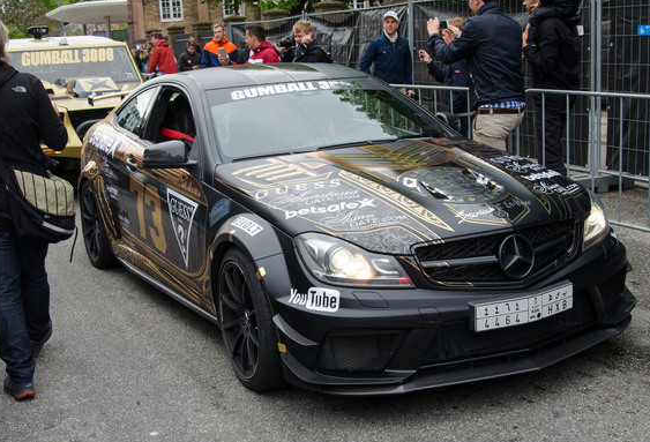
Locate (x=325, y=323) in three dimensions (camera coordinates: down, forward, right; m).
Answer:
(0.46, 3.76, 0.00)

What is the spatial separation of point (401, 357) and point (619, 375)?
124 centimetres

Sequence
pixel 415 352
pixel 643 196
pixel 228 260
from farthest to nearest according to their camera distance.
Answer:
1. pixel 643 196
2. pixel 228 260
3. pixel 415 352

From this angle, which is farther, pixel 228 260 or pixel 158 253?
pixel 158 253

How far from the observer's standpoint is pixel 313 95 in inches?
212

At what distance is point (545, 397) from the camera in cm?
403

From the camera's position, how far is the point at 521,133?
9.15m

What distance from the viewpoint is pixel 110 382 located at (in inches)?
183

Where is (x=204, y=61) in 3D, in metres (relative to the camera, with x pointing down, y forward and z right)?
(-2.95, 15.67, -2.22)

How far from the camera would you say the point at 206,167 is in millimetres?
4842

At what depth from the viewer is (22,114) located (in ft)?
14.8

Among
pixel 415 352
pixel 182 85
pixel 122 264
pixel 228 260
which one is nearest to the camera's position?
pixel 415 352

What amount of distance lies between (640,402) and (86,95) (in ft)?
30.8

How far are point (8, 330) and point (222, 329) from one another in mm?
1155

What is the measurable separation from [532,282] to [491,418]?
0.66m

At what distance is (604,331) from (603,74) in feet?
17.8

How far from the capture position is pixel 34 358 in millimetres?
5174

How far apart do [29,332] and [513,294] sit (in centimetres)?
291

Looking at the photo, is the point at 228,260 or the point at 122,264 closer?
the point at 228,260

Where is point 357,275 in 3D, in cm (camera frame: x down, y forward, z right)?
(24, 378, 15)

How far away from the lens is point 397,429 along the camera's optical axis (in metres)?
3.82

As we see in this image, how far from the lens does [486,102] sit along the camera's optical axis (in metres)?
6.88

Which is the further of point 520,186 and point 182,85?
point 182,85
